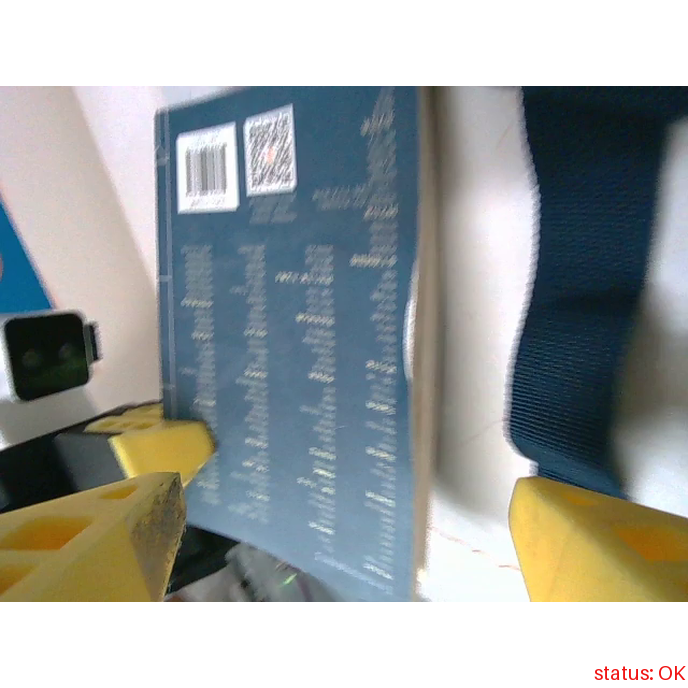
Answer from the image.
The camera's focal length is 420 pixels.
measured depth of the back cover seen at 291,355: 16 cm
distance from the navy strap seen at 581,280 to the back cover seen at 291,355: 10 cm
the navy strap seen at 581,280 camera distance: 10 cm
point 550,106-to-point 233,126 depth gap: 7 cm
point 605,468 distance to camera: 11 cm
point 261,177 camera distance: 15 cm
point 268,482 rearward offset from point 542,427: 6 cm
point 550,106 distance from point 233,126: 11 cm
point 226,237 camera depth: 16 cm
